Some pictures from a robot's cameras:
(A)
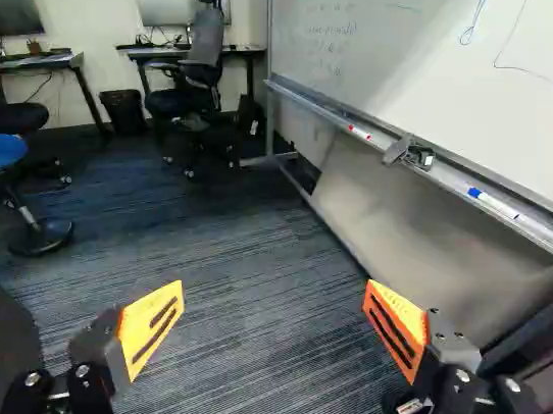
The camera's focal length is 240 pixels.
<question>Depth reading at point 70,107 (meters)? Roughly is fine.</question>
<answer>2.5</answer>
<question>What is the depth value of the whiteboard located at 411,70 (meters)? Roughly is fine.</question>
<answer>0.8</answer>
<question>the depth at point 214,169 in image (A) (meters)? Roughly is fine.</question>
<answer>2.1</answer>
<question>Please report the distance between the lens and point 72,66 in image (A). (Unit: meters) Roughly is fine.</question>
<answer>2.1</answer>
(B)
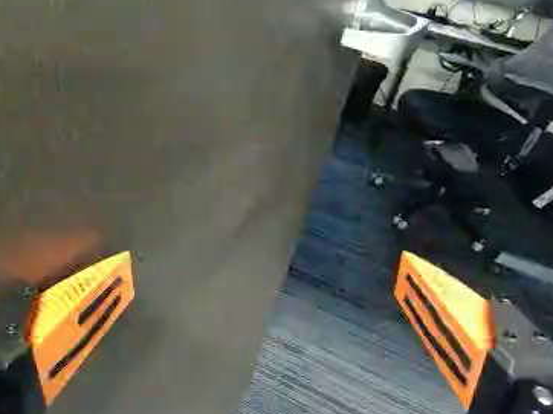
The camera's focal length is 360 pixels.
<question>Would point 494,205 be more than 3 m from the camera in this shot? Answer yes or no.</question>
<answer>No</answer>
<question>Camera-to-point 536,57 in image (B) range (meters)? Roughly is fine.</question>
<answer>1.6</answer>
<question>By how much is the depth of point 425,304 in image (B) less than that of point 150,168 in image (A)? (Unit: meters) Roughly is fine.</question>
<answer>1.9</answer>
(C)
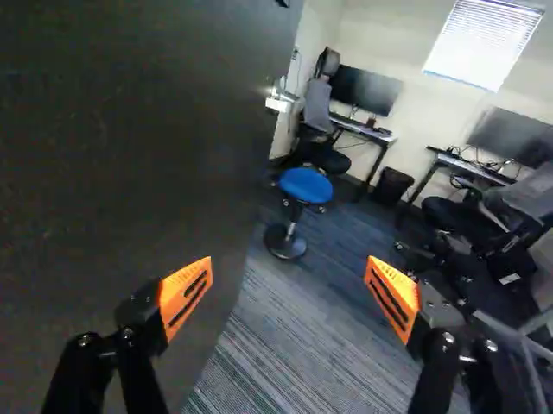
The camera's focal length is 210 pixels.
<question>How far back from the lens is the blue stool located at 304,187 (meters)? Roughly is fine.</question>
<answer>1.2</answer>
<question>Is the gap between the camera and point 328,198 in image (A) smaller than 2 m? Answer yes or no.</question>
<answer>Yes</answer>
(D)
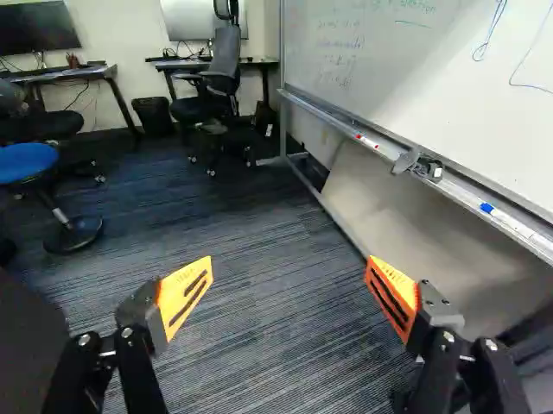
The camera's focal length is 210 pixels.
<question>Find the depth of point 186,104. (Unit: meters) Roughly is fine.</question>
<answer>1.7</answer>
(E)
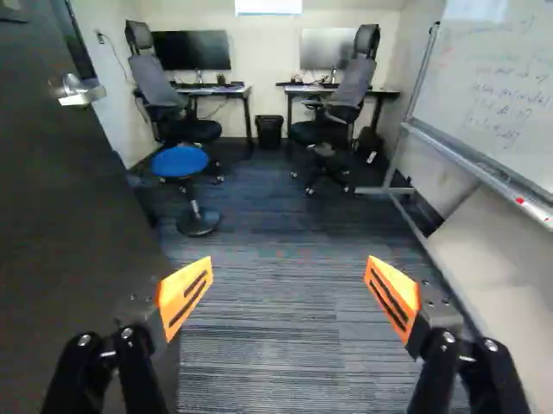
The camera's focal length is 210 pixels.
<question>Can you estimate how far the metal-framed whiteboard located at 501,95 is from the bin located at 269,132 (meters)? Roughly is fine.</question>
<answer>2.3</answer>
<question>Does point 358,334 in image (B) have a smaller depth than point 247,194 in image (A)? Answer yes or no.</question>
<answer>Yes</answer>
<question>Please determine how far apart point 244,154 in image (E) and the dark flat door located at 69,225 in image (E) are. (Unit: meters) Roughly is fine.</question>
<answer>2.4</answer>
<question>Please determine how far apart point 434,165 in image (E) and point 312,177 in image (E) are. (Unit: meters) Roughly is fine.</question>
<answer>1.1</answer>
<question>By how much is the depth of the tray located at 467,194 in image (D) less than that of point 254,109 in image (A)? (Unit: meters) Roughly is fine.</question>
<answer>2.3</answer>
